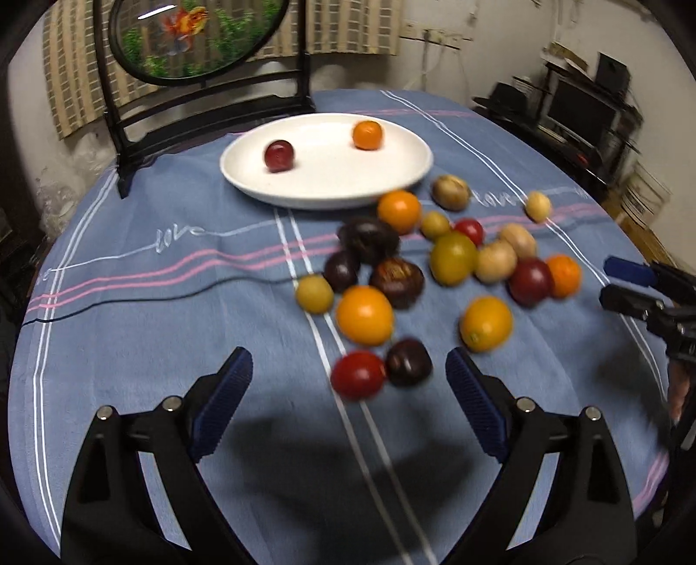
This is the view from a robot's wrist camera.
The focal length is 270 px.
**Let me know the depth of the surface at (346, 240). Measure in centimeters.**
19.8 centimeters

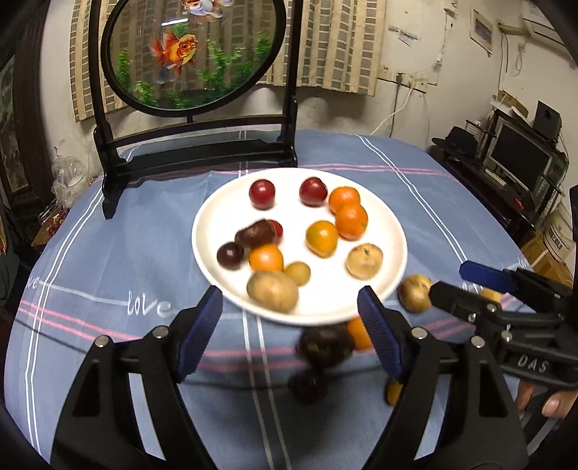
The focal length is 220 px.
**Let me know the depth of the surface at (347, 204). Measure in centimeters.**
26.6 centimeters

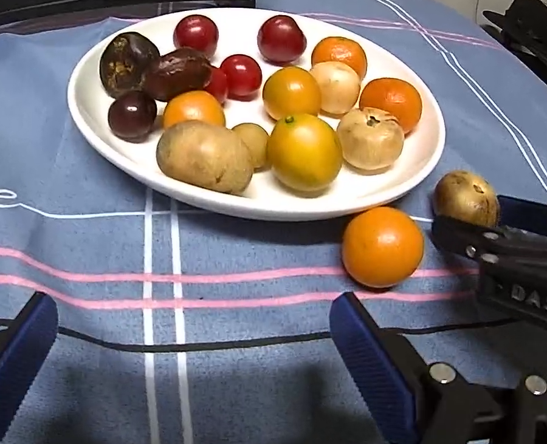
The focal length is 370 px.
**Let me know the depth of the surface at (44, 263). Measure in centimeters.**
14.9 centimeters

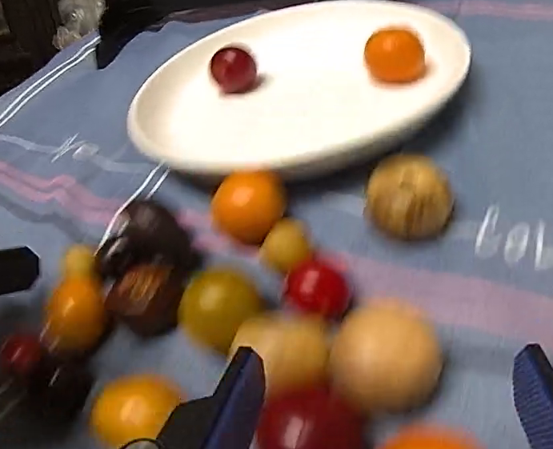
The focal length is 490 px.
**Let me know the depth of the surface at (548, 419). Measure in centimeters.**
8.2 centimeters

